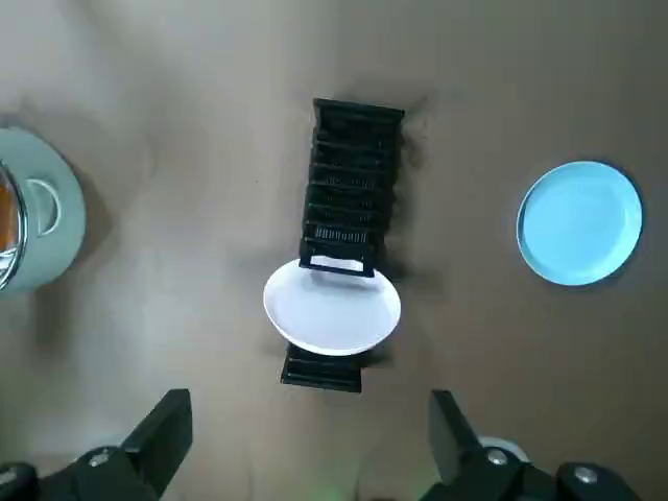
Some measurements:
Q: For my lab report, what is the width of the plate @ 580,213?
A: I'd say 7.1 inches.
